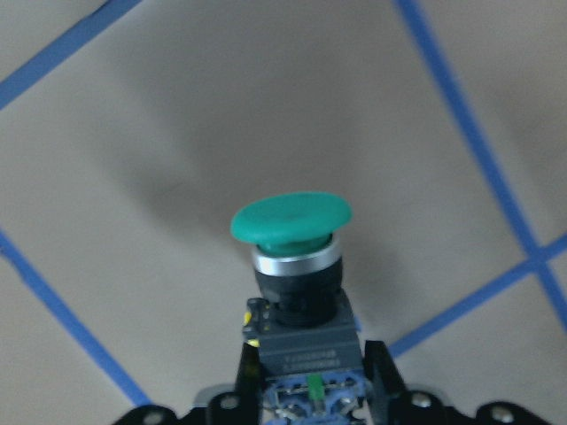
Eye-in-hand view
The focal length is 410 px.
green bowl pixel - no green bowl in view
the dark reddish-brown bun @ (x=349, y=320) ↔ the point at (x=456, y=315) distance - can't see any dark reddish-brown bun
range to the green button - 14.3 centimeters
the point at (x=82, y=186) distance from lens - 21.6 centimeters
